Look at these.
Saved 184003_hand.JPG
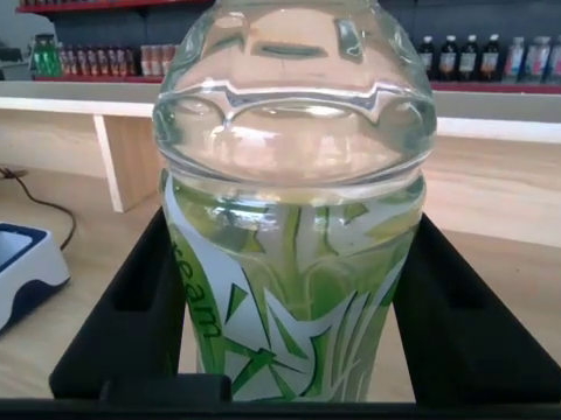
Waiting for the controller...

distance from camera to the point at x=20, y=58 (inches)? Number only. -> 145.6
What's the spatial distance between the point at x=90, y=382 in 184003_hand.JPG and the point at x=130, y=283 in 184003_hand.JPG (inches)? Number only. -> 1.0
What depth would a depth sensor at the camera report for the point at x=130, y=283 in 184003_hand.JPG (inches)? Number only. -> 3.3
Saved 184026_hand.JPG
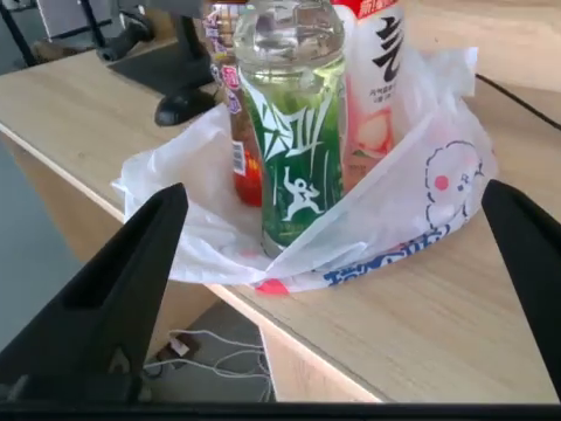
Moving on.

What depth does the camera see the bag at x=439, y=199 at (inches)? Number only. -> 11.0
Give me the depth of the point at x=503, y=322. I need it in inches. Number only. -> 9.8
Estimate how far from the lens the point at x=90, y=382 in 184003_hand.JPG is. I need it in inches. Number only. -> 2.5
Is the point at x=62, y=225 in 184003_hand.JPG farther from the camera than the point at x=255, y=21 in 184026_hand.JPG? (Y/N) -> Y
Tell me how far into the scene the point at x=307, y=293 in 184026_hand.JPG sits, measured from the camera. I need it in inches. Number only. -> 11.4
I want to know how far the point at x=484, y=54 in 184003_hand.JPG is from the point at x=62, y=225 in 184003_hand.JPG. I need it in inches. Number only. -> 65.6
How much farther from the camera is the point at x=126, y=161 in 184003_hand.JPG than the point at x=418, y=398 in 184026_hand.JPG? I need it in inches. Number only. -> 13.3
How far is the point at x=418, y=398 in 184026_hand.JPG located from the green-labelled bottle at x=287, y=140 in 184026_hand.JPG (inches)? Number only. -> 6.9
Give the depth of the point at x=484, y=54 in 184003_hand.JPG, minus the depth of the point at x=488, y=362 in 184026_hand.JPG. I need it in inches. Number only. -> 53.0
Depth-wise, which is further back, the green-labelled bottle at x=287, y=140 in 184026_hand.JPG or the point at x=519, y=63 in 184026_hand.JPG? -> point at x=519, y=63 in 184026_hand.JPG
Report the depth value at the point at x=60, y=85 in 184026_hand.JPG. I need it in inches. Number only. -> 27.0
